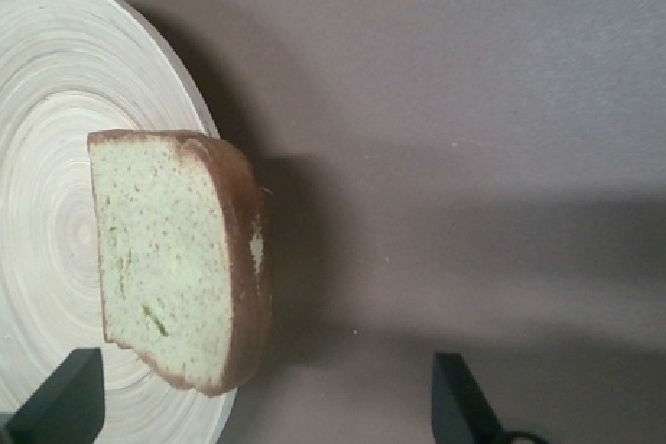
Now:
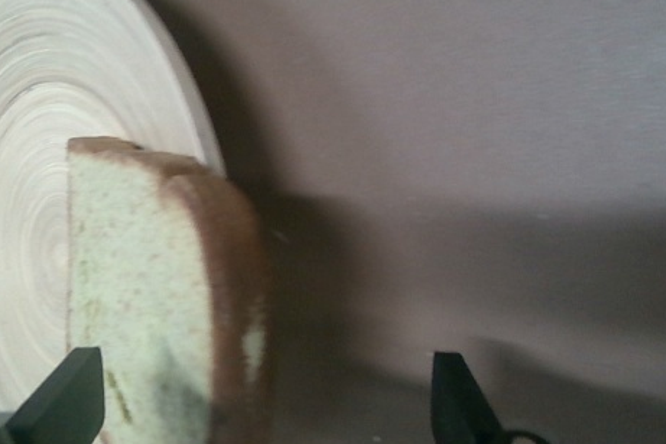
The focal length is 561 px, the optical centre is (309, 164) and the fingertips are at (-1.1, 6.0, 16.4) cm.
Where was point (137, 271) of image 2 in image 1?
[164, 217]
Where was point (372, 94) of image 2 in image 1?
[325, 73]
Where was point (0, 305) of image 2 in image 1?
[33, 287]
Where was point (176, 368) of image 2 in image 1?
[202, 276]
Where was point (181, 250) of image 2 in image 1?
[198, 190]
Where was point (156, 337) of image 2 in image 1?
[183, 261]
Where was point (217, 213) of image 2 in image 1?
[222, 160]
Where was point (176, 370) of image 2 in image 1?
[202, 279]
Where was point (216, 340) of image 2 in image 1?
[231, 245]
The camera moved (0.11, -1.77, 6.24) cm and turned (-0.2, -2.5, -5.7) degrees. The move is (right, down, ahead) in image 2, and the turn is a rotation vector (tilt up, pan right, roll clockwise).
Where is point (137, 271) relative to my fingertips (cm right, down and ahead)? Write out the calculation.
Same point in image 1: (164, 217)
Lens distortion: small
With the camera's turn undone = (164, 217) rotated by (0.2, 2.5, 5.7) degrees = (185, 201)
Shift in y = 201 − 271 = -70 px
Pixels from centre = 201 − 164 = 37 px
Depth = (focal length × move down − pixels from centre × move ahead) / shift = (561 × (-1.77) − 37 × 6.24) / (-70) = (-992.97 − 230.88) / (-70) = -1223.85 / (-70) = 17.5 cm
Right of the camera = (x − centre x) × depth / focal length = (137 − 309) × 17.5 / 561 = -5.4 cm
Down from the camera = (y − centre y) × depth / focal length = (271 − 164) × 17.5 / 561 = 3.3 cm
Offset = (right, down, depth) − fingertips = (-5.4, 3.3, 17.5) − (-1.1, 6.0, 16.4) = (-4.3, -2.7, 1.1) cm
Between the fingers? no
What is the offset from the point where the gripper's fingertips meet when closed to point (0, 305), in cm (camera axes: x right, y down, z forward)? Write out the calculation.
Same point in image 1: (33, 287)
Lens distortion: small
With the camera's turn undone = (33, 287) rotated by (0.2, 2.5, 5.7) degrees = (52, 256)
Shift in x = 52 − 0 = 52 px
Pixels from centre = 52 − 309 = -257 px
Depth = (focal length × move right − pixels from centre × move ahead) / shift = (561 × 0.11 − (-257) × 6.24) / 52 = (61.71 − (-1603.68)) / 52 = 1665.39 / 52 = 32.0 cm
Right of the camera ≈ -17.9 cm
Down from the camera ≈ 8.1 cm
Offset = (right, down, depth) − fingertips = (-17.9, 8.1, 32.0) − (-1.1, 6.0, 16.4) = (-16.8, 2.1, 15.6) cm
Between the fingers? no
